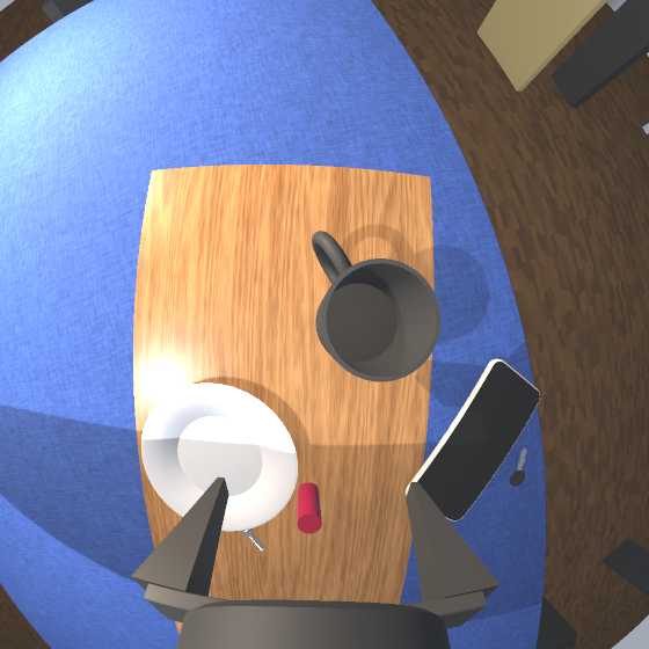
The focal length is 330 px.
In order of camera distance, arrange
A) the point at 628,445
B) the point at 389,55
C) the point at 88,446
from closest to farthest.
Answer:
the point at 88,446 → the point at 389,55 → the point at 628,445

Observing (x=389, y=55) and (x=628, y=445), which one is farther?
(x=628, y=445)

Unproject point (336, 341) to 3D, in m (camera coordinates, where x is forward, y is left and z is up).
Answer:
(0.276, -0.010, -0.014)

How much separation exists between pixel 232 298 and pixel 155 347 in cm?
8.4

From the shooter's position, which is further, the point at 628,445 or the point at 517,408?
the point at 628,445

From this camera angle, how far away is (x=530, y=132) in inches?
50.87

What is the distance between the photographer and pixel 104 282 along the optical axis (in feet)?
0.881

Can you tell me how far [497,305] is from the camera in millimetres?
290

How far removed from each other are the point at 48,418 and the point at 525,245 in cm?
164.3

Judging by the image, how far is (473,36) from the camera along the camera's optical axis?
128.9 centimetres

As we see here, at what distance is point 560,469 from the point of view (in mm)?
1279

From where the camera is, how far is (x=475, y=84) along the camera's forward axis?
1.279 metres

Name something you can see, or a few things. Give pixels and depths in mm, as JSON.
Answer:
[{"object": "cylinder", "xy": [308, 509], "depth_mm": 229}, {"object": "key", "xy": [518, 473], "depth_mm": 287}, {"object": "phone", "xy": [478, 439], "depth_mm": 279}, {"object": "plate", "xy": [219, 446], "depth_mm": 269}, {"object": "bolt", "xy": [253, 538], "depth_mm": 265}, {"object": "mug", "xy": [374, 314], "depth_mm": 278}]

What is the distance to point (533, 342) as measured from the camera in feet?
4.170

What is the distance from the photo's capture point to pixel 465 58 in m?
1.280

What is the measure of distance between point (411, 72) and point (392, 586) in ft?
1.892

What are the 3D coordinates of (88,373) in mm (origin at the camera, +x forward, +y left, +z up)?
(266, 232, -49)

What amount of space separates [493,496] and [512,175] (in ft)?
4.942
